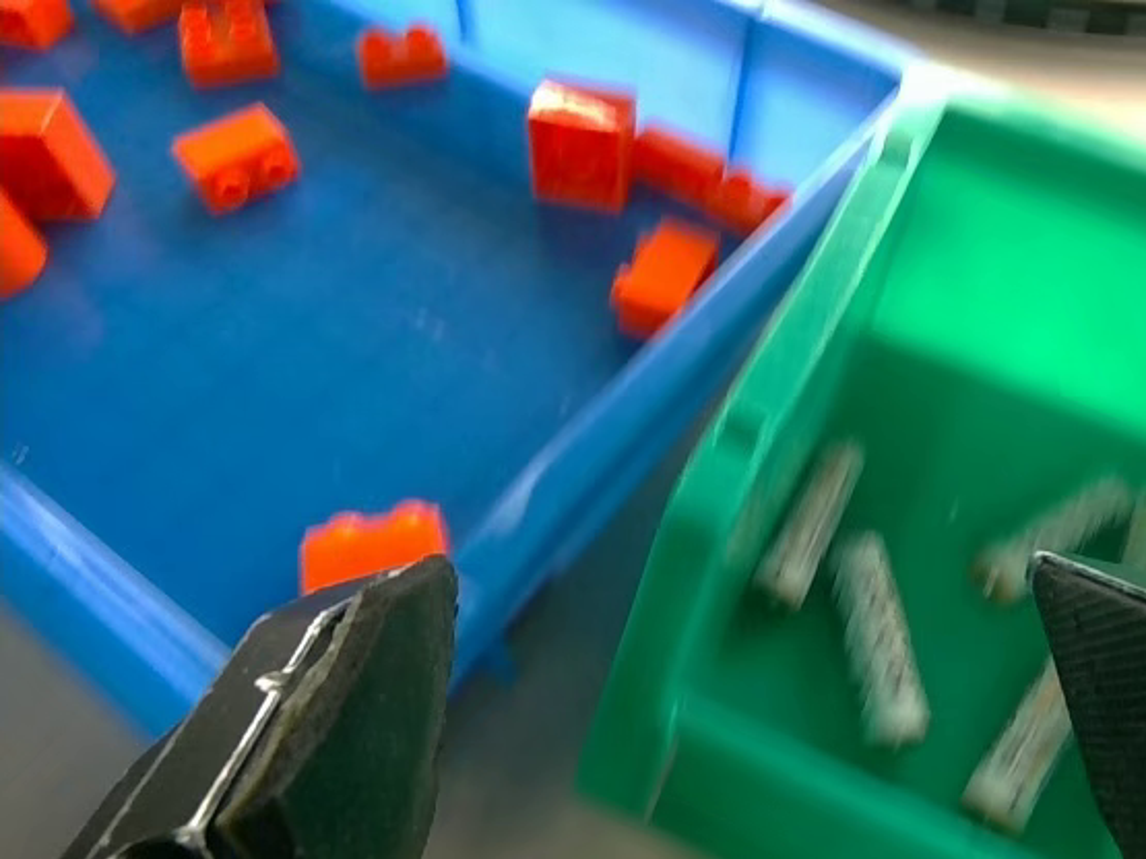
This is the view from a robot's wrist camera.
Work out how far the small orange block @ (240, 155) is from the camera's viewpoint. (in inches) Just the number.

10.0

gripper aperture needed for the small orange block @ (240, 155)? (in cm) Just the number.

3.2

